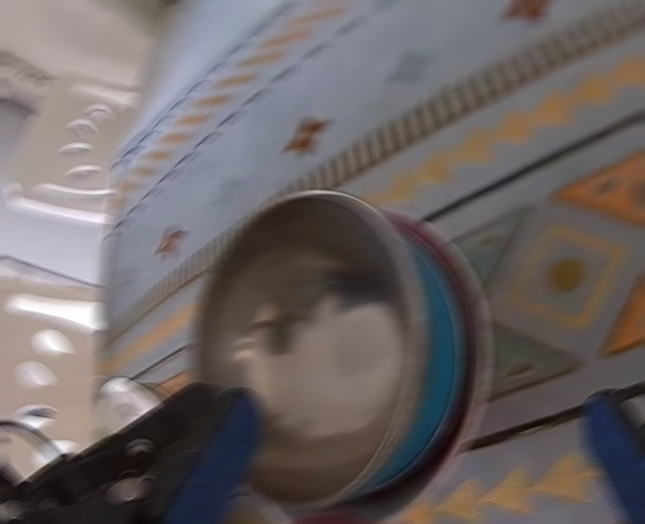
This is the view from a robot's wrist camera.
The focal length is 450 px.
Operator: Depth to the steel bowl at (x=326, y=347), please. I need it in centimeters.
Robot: 18.3
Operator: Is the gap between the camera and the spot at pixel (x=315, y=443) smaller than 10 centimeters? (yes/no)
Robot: no
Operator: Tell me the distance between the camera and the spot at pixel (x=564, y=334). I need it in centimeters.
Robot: 18.7
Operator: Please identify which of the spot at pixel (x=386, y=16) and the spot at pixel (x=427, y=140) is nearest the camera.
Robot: spot at pixel (x=427, y=140)
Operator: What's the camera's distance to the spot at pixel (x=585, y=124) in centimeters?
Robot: 20.7
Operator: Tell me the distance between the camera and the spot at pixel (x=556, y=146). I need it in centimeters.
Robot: 21.6
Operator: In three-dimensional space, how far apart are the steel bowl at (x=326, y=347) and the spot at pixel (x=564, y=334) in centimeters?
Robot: 11.1
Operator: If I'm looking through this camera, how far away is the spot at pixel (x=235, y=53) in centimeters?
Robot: 52.0
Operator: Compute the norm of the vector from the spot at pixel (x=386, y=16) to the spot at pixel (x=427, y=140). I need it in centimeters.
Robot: 15.4
